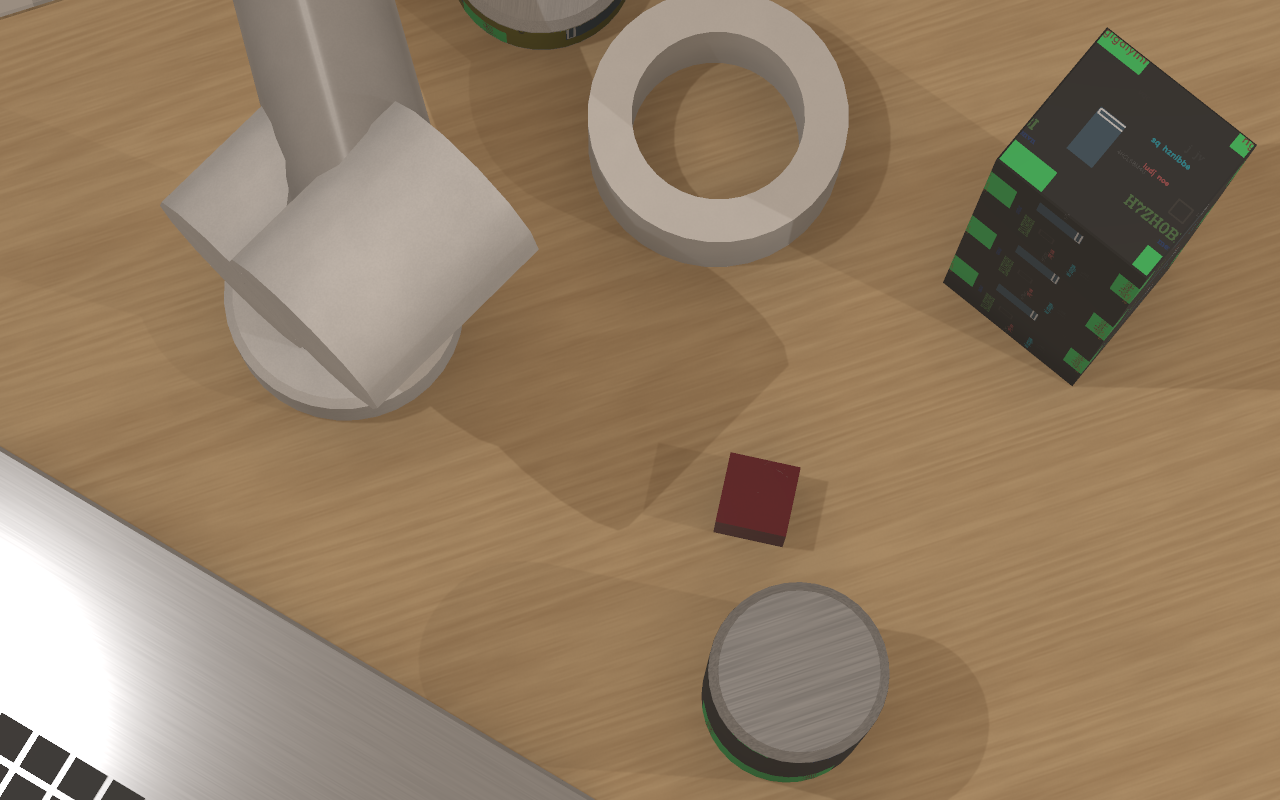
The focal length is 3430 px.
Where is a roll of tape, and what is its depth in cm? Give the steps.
Position in the image: (754, 49)
Endpoints: (588, 133), (846, 133)
Size in pixels = 846 - 588 = 258 px
Actual size ≈ 11.3 cm
Distance from the camera = focal length × actual size / size in pixels = 3430 × 11.3 / 258 = 150.2 cm
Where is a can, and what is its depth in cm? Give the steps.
Position in the image: (794, 681)
Endpoints: (709, 658), (882, 707)
Size in pixels = √((882 - 709)² + (707 - 658)²) = 180 px
Actual size ≈ 7.3 cm
Distance from the camera = focal length × actual size / size in pixels = 3430 × 7.3 / 180 = 139.1 cm
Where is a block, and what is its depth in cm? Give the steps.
Position in the image: (757, 499)
Endpoints: (748, 539), (765, 460)
Size in pixels = √((765 - 748)² + (539 - 460)²) = 81 px
Actual size ≈ 3.6 cm
Distance from the camera = focal length × actual size / size in pixels = 3430 × 3.6 / 81 = 152.4 cm
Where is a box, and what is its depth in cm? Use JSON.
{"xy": [1093, 205], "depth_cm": 132.2}
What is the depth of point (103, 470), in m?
1.519
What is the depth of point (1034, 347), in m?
1.519
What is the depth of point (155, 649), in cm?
149.2
